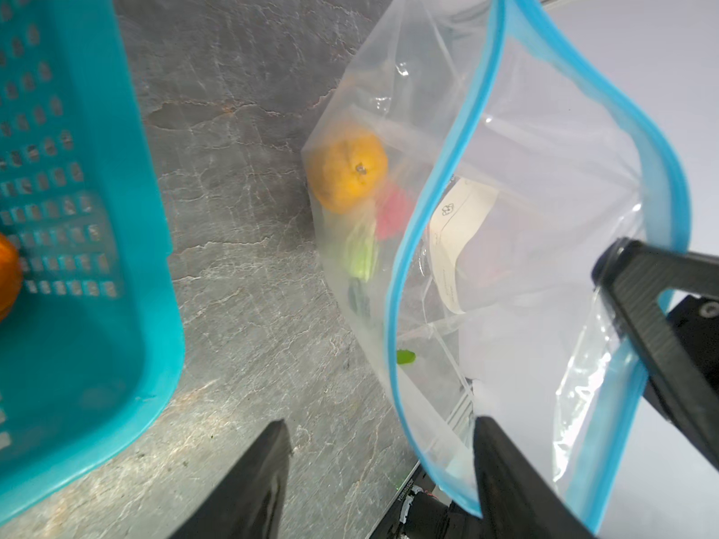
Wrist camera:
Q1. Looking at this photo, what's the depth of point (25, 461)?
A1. 10.2cm

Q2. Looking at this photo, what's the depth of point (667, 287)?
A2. 9.0cm

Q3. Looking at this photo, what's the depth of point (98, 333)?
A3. 13.4cm

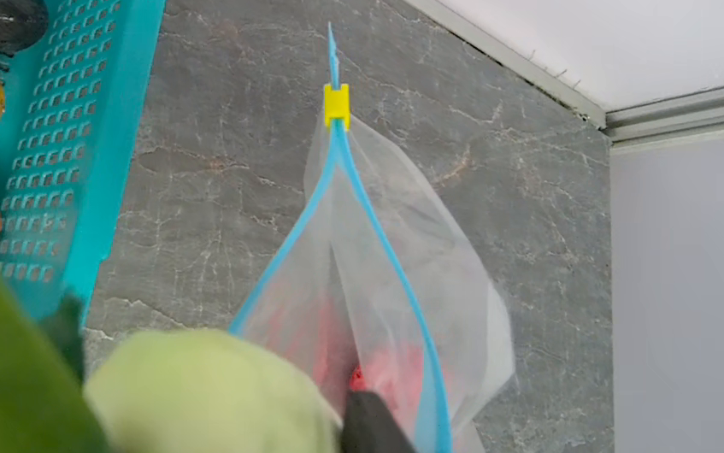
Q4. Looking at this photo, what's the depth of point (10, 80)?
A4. 29.0cm

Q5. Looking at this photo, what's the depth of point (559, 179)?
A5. 66.4cm

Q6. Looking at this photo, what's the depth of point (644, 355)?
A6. 69.1cm

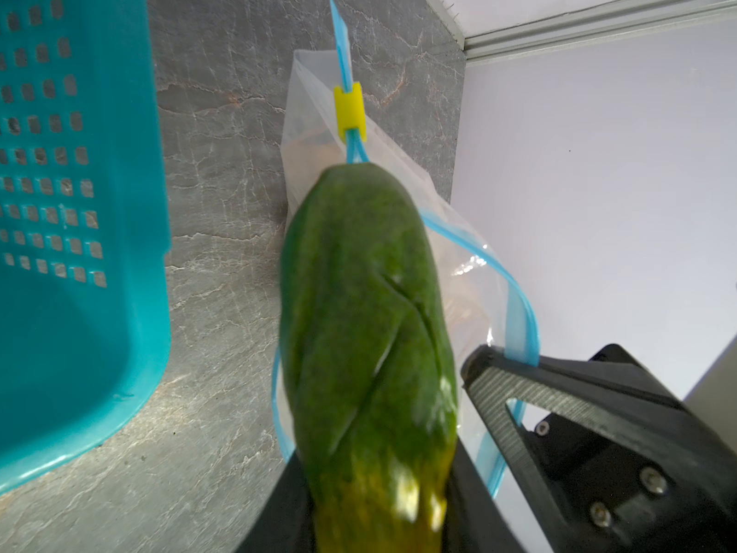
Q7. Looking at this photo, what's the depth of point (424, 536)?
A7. 6.4cm

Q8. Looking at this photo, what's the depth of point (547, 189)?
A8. 56.7cm

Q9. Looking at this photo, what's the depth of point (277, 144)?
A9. 27.3cm

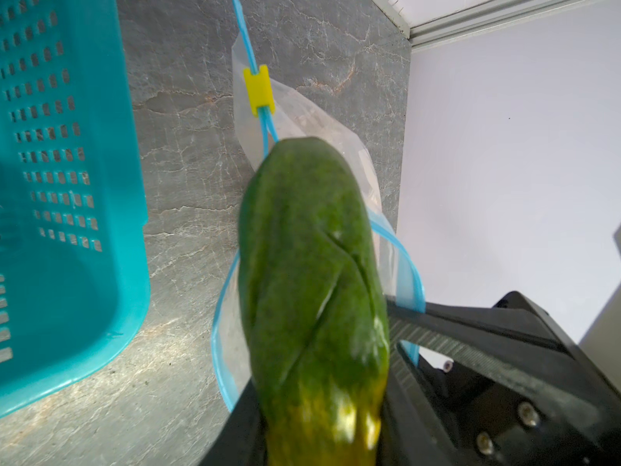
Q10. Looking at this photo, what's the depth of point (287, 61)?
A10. 31.3cm

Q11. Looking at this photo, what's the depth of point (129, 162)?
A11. 12.4cm

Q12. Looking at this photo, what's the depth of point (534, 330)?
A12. 10.8cm

